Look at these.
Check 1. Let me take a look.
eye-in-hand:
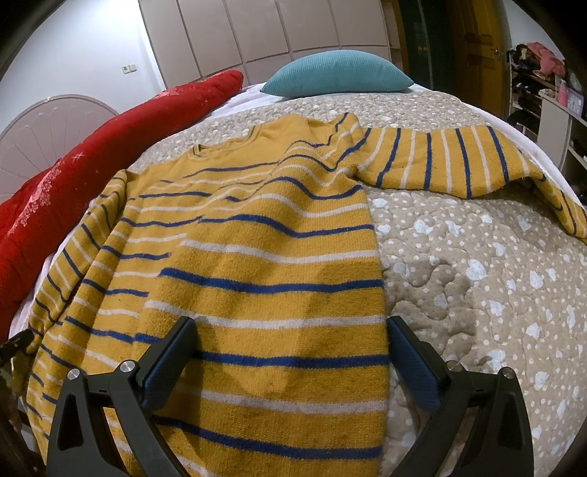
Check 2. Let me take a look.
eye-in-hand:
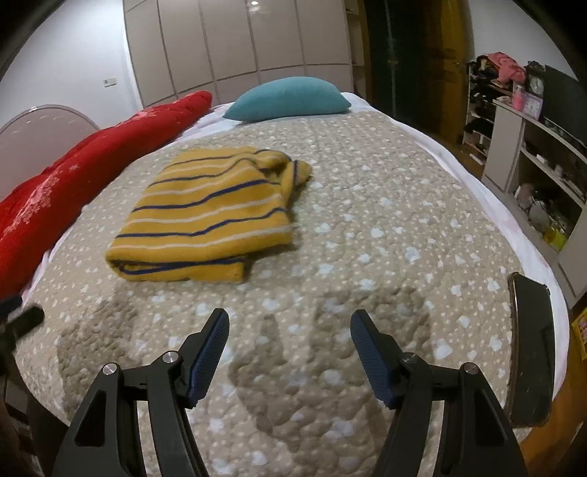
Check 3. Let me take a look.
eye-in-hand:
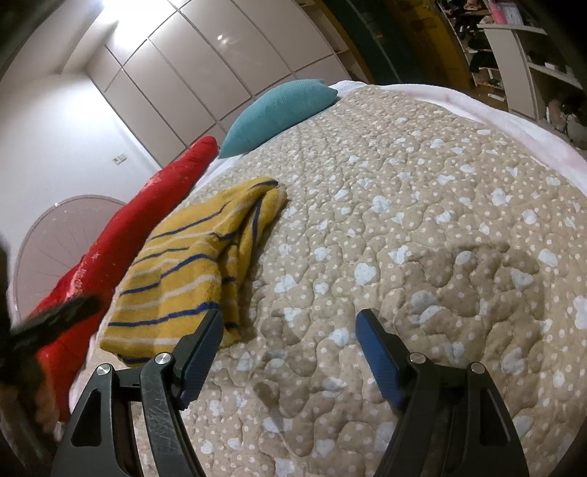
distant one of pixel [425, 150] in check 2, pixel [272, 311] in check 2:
Pixel [425, 150] in check 2
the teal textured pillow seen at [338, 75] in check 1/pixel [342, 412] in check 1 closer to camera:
Pixel [342, 412] in check 1
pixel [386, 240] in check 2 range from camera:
22cm
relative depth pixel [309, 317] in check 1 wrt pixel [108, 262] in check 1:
-6cm
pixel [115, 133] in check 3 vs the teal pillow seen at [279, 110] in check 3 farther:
Pixel [115, 133] in check 3
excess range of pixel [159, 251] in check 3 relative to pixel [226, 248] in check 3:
4cm
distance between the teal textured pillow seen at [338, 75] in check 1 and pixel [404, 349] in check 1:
65cm
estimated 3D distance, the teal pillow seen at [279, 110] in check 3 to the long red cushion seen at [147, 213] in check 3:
58cm
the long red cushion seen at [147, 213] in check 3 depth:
70cm
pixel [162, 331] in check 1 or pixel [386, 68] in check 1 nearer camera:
Pixel [162, 331] in check 1
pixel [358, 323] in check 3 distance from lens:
10cm
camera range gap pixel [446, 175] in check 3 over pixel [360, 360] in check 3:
4cm
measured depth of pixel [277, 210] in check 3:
24cm
